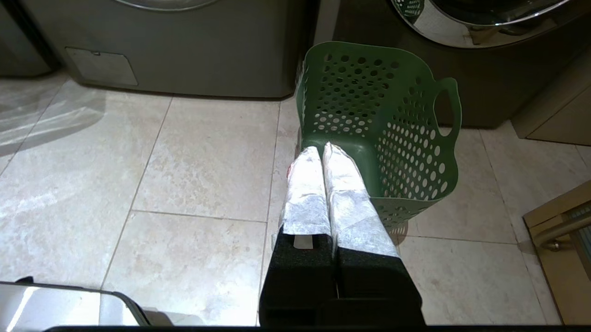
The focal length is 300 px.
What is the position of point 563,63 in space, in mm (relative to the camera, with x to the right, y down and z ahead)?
(701, -268, 769)

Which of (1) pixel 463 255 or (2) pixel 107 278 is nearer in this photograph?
(2) pixel 107 278

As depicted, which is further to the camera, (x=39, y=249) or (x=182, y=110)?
(x=182, y=110)

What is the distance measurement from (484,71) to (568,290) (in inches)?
22.06

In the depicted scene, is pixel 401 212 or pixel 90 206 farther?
pixel 90 206

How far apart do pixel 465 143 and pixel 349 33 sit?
53.8 cm

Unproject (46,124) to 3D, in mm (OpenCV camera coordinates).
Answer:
(-690, -113, 815)

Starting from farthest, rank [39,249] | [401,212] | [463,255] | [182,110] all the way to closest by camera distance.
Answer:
[182,110] → [463,255] → [39,249] → [401,212]

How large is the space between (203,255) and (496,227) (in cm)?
76.3

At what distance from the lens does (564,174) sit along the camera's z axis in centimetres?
92.5

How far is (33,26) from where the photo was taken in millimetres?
800

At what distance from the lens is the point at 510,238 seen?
78.3 cm

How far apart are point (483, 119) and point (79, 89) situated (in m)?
1.257

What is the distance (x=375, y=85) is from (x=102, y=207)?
0.725 m

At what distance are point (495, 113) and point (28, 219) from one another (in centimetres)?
129.2

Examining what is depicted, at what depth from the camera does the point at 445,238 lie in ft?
2.508

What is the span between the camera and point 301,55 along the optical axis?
0.851m

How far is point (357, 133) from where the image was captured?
2.830 ft

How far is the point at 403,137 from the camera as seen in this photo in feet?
2.348

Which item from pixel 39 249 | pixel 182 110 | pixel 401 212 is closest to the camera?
pixel 401 212

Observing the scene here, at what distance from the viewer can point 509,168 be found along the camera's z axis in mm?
914

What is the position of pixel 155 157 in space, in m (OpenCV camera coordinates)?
(-0.377, -0.024, 0.799)

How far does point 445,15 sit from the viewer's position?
2.089ft
